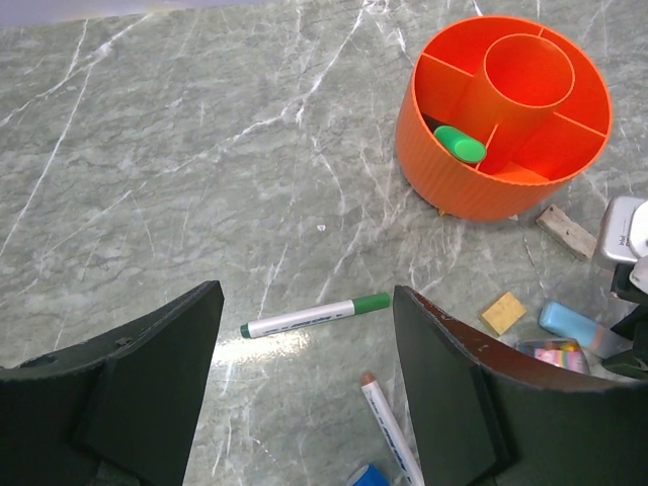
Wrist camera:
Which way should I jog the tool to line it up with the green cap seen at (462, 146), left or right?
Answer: right
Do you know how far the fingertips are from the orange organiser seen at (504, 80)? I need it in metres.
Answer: 0.258
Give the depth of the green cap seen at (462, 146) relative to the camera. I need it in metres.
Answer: 0.262
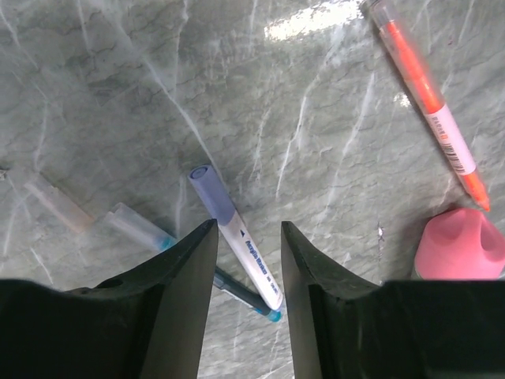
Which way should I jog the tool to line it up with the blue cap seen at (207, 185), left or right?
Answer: left
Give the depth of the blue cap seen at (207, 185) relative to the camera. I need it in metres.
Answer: 0.146
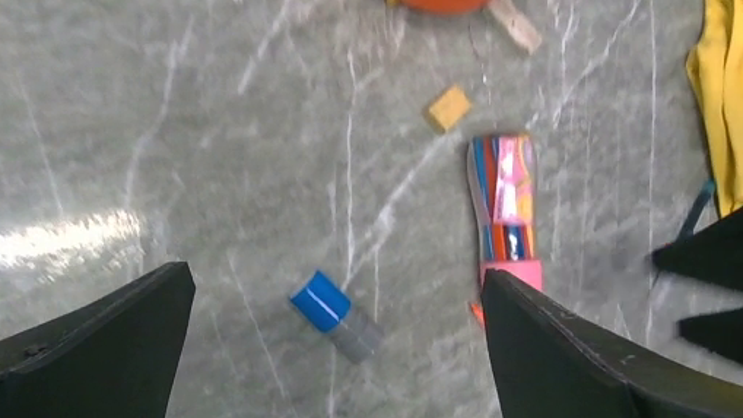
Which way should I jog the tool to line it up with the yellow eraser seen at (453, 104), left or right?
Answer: right
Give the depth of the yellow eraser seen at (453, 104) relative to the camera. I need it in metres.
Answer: 0.422
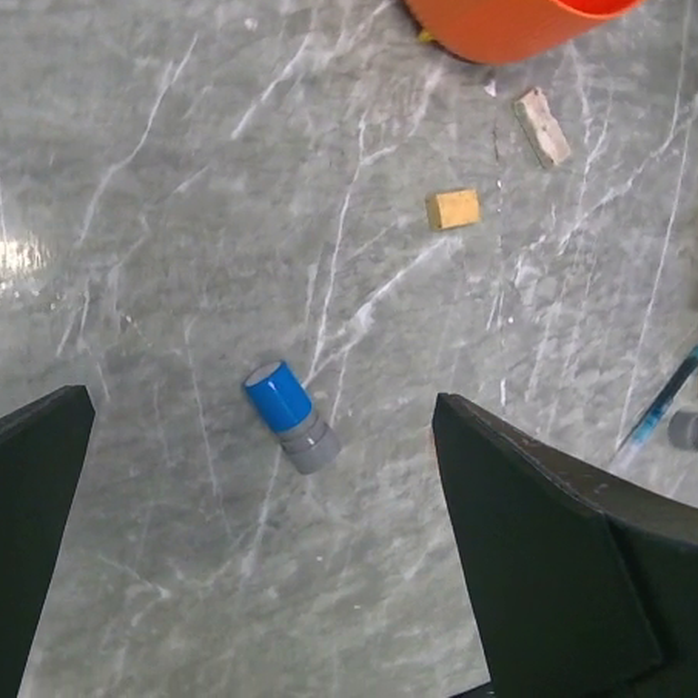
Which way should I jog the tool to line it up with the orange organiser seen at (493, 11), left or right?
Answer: right
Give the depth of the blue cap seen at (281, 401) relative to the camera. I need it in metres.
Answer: 0.320
